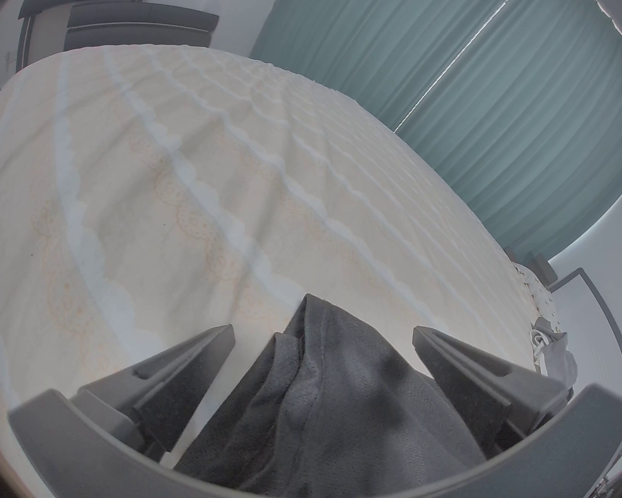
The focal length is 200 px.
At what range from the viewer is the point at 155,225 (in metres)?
0.09

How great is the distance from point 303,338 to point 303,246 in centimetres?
6.3

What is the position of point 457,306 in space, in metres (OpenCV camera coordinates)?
(0.181, 0.075, 0.202)

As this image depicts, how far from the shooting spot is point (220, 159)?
14.2cm

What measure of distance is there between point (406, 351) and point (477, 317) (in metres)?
0.19

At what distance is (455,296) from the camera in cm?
21.2

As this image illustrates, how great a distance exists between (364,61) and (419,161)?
3.373 feet

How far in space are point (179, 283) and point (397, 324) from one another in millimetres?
147

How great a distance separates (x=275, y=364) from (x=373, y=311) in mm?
83

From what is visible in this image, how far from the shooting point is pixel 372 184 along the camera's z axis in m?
0.26

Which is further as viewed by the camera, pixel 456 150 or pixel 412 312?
pixel 456 150

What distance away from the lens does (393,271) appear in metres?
0.17

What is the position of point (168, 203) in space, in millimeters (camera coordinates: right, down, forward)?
(-87, -26, 102)

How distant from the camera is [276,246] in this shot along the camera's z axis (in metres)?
0.13

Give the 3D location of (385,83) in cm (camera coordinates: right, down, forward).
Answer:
(52.9, -119.5, 106.6)

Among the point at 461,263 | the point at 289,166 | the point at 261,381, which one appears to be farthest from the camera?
the point at 461,263

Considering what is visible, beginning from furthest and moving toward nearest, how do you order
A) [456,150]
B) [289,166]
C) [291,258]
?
[456,150] > [289,166] > [291,258]

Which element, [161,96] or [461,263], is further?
[461,263]

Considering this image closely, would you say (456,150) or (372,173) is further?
(456,150)

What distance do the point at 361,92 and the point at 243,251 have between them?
1653 millimetres

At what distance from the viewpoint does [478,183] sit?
3.568ft

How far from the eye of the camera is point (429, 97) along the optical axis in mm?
975

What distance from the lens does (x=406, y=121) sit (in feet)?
3.77
